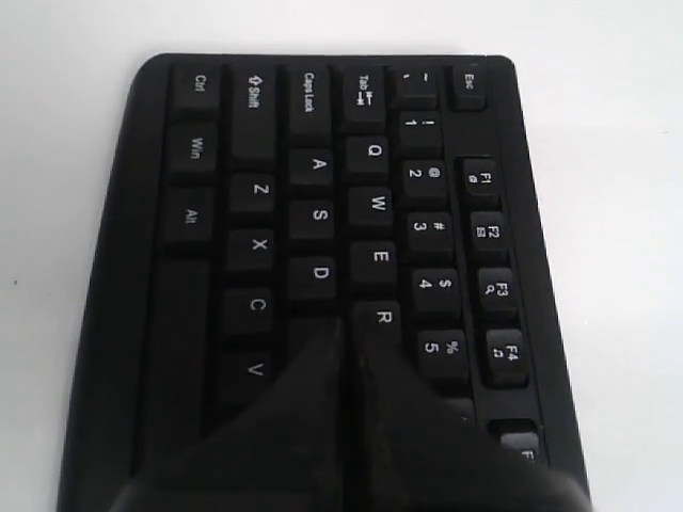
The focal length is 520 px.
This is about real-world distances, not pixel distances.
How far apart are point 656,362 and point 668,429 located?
0.072ft

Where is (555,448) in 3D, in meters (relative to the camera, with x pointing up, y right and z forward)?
(-0.061, 0.061, 0.151)

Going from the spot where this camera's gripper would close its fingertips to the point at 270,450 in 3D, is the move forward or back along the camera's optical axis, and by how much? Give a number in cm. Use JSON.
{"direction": "back", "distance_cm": 5.8}

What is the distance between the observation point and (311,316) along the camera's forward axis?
159mm

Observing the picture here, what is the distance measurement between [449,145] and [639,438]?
0.380 feet

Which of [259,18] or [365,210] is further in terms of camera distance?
[259,18]

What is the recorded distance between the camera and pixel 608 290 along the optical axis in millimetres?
190

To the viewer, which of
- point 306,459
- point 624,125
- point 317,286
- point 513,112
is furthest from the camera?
point 624,125

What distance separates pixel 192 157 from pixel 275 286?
5.2cm

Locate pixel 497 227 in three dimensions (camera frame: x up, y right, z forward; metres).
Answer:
(0.002, 0.051, 0.170)

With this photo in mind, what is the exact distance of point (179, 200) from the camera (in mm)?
168

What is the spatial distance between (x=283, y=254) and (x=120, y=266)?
0.165 ft

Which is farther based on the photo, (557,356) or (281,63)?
(281,63)

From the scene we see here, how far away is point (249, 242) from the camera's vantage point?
6.46 inches

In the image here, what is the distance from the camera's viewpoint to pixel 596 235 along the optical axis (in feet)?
0.646

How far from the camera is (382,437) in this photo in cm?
6.7

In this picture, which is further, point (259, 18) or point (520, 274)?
point (259, 18)

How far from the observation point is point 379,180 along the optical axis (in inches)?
6.96

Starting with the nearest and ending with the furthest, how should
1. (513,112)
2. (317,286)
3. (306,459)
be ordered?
(306,459)
(317,286)
(513,112)

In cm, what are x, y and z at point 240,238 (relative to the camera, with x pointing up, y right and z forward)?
(-0.1, -3.1, 16.4)

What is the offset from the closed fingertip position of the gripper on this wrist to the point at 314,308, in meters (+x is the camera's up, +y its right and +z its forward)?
(0.011, -0.010, 0.040)

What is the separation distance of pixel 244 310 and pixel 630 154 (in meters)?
0.162

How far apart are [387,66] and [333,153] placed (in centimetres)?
4.1

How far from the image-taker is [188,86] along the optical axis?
18.3cm

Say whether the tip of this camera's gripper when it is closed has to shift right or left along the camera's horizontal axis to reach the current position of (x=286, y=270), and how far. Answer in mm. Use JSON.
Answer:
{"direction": "left", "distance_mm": 19}

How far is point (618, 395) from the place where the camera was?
17.8cm

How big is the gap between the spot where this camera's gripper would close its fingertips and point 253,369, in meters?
0.041
